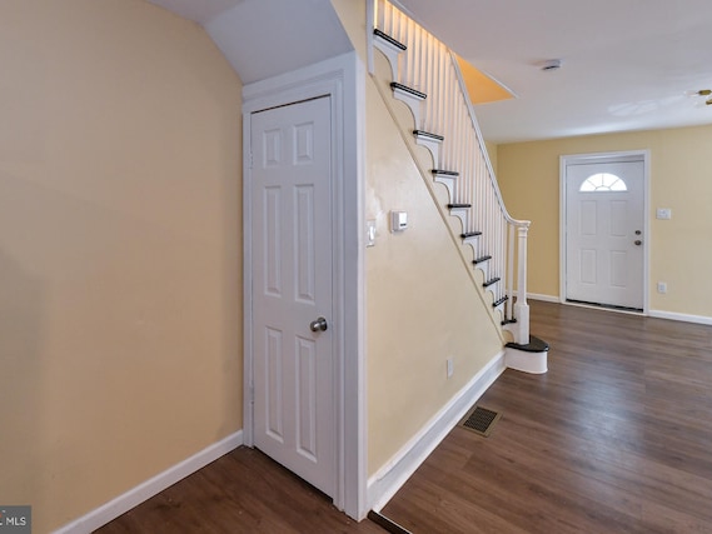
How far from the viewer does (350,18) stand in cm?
156

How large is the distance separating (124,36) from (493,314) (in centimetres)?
287

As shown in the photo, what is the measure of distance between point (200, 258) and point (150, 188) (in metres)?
0.39

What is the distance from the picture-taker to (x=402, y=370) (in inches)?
78.9

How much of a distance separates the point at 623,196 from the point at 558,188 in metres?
0.74

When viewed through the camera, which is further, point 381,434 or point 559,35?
point 559,35

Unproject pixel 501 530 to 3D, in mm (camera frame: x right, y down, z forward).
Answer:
(591, 1079, 1647)

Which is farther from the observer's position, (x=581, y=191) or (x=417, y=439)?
(x=581, y=191)

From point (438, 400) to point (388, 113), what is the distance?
163 cm

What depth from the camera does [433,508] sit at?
1.78 m

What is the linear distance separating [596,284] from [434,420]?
414cm

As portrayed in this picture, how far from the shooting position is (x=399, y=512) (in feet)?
5.74

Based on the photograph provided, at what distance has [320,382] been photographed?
1.80m

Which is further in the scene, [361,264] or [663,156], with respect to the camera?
[663,156]

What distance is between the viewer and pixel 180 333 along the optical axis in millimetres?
1863

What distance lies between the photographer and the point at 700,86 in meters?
3.09

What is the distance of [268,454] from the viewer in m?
2.05

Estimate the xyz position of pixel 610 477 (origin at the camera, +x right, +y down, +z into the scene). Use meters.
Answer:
(1.24, 1.03, 1.98)

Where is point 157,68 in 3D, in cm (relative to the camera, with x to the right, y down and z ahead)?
(-87, -87, 171)

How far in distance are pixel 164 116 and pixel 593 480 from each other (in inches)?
103

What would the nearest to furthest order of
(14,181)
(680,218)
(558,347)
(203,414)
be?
(14,181)
(203,414)
(558,347)
(680,218)

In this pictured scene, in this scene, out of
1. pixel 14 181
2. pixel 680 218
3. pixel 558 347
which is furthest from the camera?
pixel 680 218

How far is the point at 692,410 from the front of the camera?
2643mm
